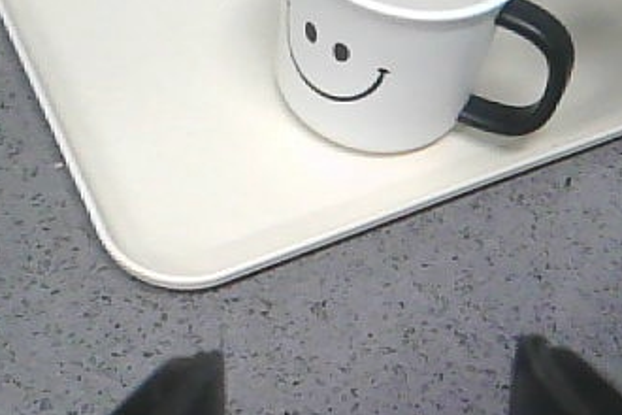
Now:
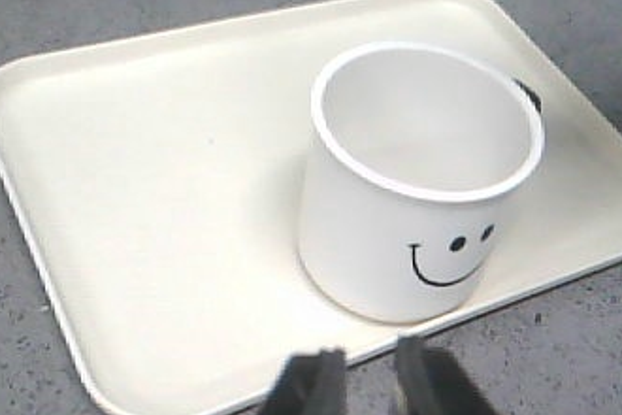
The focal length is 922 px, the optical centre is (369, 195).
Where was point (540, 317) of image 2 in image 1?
[569, 181]
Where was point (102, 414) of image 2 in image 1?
[121, 270]
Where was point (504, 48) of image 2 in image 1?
out of view
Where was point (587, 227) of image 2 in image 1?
[621, 89]
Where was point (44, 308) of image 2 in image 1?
[58, 164]
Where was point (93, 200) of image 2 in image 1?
[104, 55]
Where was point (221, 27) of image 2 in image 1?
out of view
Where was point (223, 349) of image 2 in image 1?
[242, 209]
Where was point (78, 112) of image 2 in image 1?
out of view
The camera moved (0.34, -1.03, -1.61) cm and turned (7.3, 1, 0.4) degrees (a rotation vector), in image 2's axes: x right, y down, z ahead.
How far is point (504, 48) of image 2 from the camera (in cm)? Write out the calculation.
Match in image 1: out of view, so can't triangulate
Estimated depth ≈ 55.6 cm
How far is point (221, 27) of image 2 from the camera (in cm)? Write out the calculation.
Match in image 1: out of view, so can't triangulate
Estimated depth ≈ 50.8 cm
